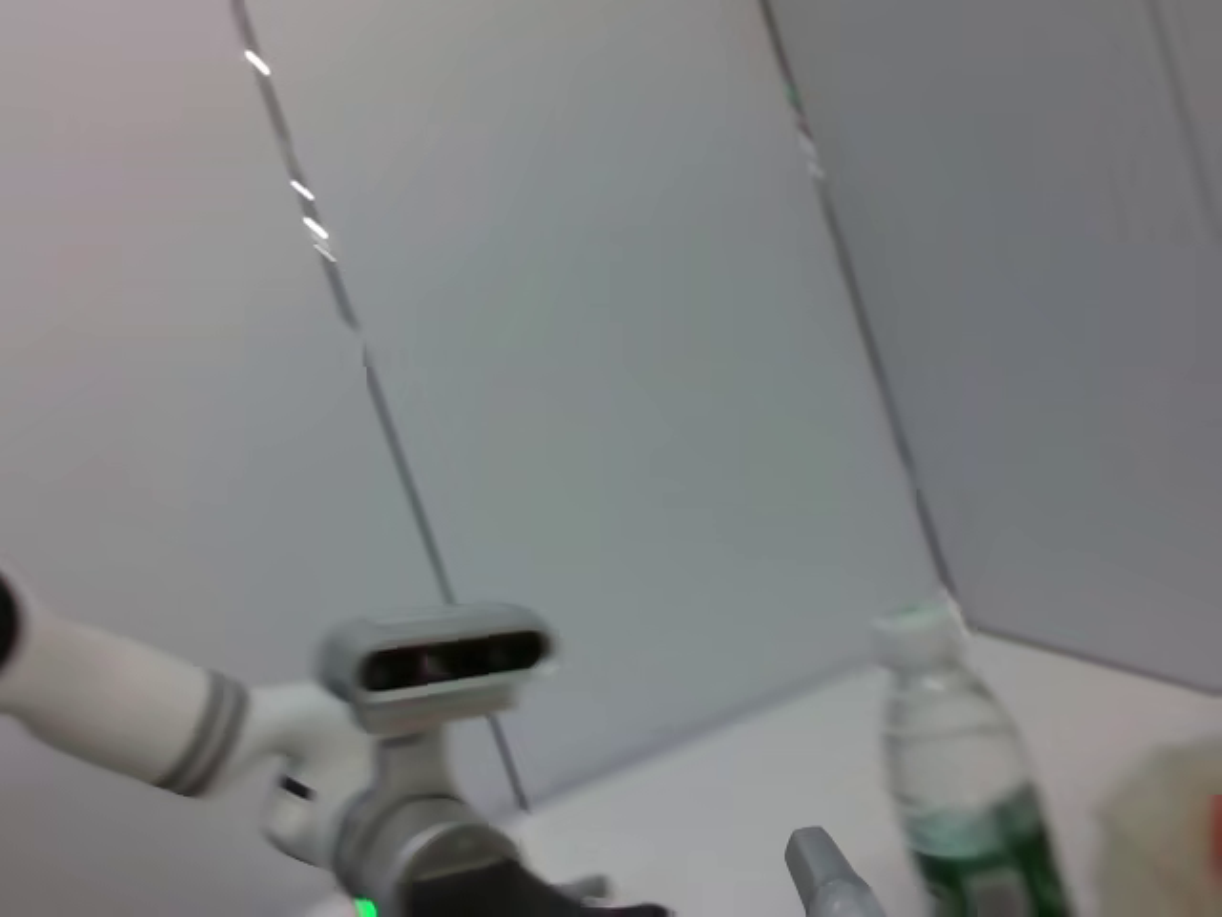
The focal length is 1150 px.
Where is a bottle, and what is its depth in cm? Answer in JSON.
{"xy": [955, 784], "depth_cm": 47.0}
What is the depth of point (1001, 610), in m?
0.929
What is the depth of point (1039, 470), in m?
0.812
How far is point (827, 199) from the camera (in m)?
0.965
